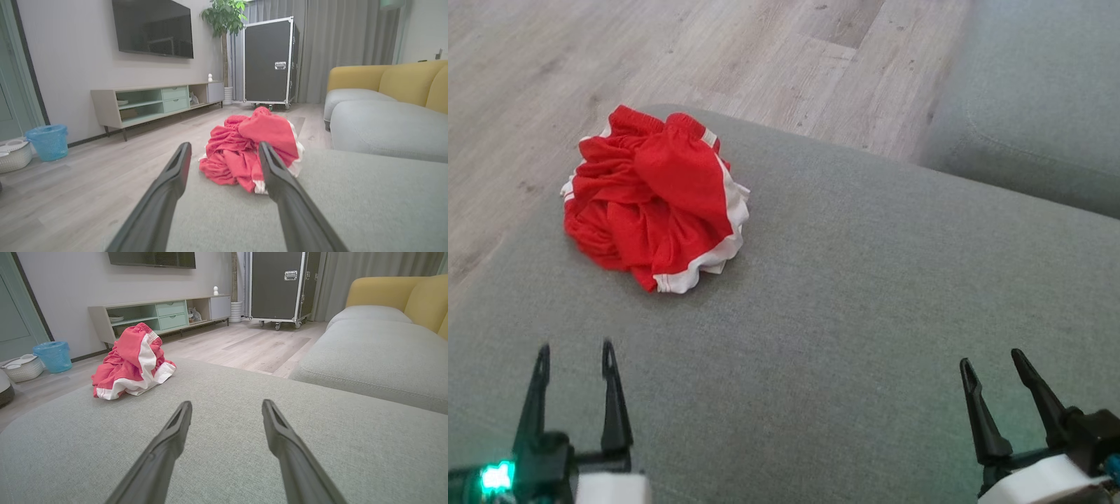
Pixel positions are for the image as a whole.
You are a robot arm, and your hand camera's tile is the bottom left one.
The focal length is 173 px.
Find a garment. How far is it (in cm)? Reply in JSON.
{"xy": [131, 367], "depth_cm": 36.0}
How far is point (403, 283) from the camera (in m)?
1.750
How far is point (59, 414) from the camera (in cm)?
33.1
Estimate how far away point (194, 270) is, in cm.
255.5
